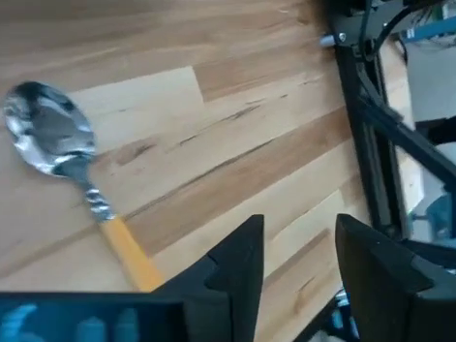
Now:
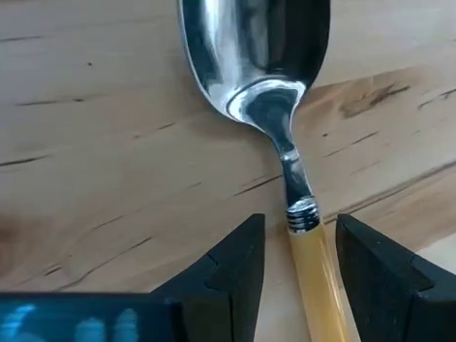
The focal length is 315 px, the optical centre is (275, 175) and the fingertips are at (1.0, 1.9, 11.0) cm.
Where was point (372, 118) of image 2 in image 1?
[138, 162]
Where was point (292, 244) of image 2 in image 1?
[105, 230]
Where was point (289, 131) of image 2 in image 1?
[87, 176]
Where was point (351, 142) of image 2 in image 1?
[129, 176]
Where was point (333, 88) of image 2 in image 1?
[109, 153]
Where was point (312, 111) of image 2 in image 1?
[99, 166]
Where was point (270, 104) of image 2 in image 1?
[72, 165]
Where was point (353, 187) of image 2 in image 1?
[140, 197]
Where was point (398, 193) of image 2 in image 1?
[171, 196]
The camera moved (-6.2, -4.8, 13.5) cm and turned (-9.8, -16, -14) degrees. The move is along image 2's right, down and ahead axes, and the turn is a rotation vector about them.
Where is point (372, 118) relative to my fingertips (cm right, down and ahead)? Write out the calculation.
In image 1: (138, 162)
Lens distortion: small
With the camera's turn undone = (138, 162) rotated by (9.8, 16, 14) degrees = (244, 89)
Disparity in x = 244 - 372 = -128 px
Pixels from centre = 244 - 275 = -31 px
Depth = (focal length * move right - pixels from centre * move ahead) / disparity = (315 * (-6.2) - (-31) * 13.5) / (-128) = (-1953 - (-418.5)) / (-128) = -1534.5 / (-128) = 12.0 cm
Right of the camera = (x - centre x) * depth / focal length = (372 - 275) * 12.0 / 315 = 3.7 cm
Down from the camera = (y - centre y) * depth / focal length = (118 - 175) * 12.0 / 315 = -2.2 cm
Offset = (right, down, depth) - fingertips = (3.7, -2.2, 12.0) - (1.0, 1.9, 11.0) = (2.7, -4.1, 1.0) cm
Between the fingers? no
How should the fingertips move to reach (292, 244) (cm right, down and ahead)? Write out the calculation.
In image 1: (105, 230)
Lens distortion: small
With the camera's turn undone = (105, 230) rotated by (9.8, 16, 14) degrees = (205, 145)
Disparity in y = 145 - 244 = -99 px
Pixels from centre = 145 - 175 = -30 px
Depth = (focal length * move down - pixels from centre * move ahead) / disparity = (315 * (-4.8) - (-30) * 13.5) / (-99) = (-1512 - (-405)) / (-99) = -1107 / (-99) = 11.2 cm
Right of the camera = (x - centre x) * depth / focal length = (292 - 275) * 11.2 / 315 = 0.6 cm
Down from the camera = (y - centre y) * depth / focal length = (244 - 175) * 11.2 / 315 = 2.5 cm
Offset = (right, down, depth) - fingertips = (0.6, 2.5, 11.2) - (1.0, 1.9, 11.0) = (-0.4, 0.6, 0.2) cm
Between the fingers? yes
